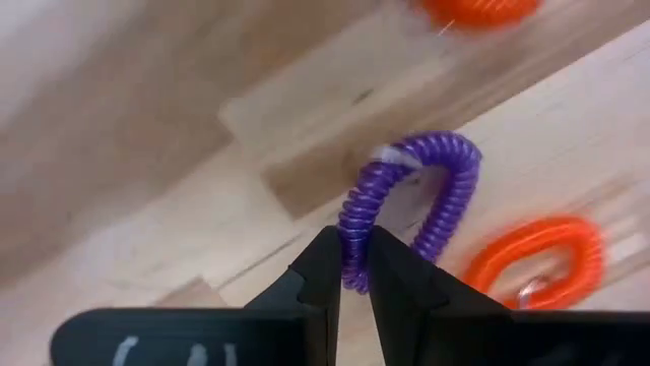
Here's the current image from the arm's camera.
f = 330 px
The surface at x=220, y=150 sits 106 mm from the camera.
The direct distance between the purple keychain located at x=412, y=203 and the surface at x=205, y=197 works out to 71 mm.
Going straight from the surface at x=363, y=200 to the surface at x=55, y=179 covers 97 mm.
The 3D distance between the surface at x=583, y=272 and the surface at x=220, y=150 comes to 138 mm.
